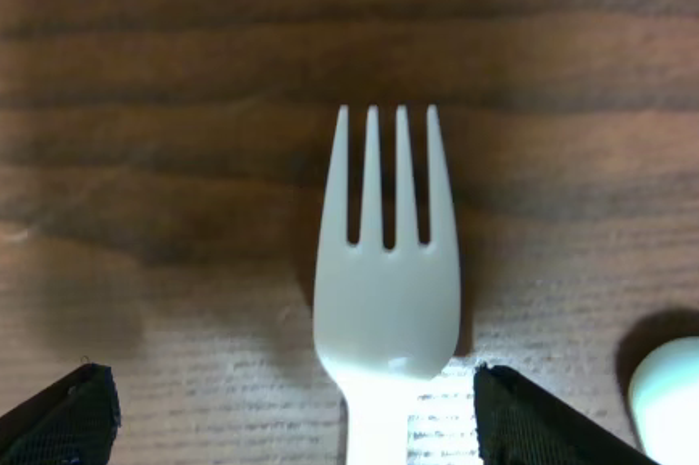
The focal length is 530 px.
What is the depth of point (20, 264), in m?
0.11
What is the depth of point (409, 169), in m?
0.09
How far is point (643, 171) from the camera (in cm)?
9.4
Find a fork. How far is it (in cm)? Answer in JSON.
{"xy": [387, 290], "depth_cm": 9.5}
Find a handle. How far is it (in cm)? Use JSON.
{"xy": [376, 436], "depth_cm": 11.0}
